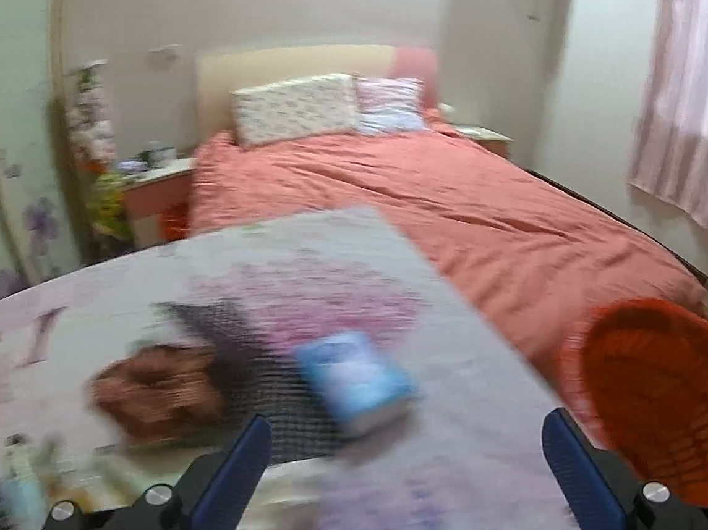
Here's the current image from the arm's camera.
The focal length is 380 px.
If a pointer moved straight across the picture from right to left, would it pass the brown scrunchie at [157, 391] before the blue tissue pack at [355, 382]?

no

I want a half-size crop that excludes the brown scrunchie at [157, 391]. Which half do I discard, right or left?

left

